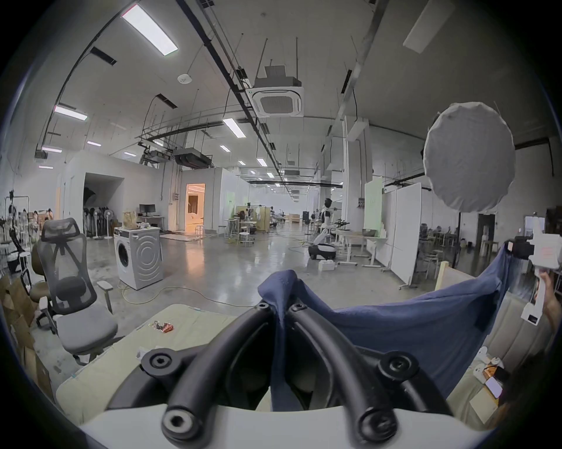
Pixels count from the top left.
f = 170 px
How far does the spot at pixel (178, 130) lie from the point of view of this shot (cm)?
Approximately 405.2 cm.

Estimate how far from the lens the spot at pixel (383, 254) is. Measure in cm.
Approximately 346.0 cm.

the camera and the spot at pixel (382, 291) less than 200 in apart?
Yes.

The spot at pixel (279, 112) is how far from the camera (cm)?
Approximately 293.8 cm.

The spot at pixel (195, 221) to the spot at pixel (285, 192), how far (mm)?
Approximately 4301 mm.

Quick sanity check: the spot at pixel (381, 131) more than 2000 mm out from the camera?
Yes.

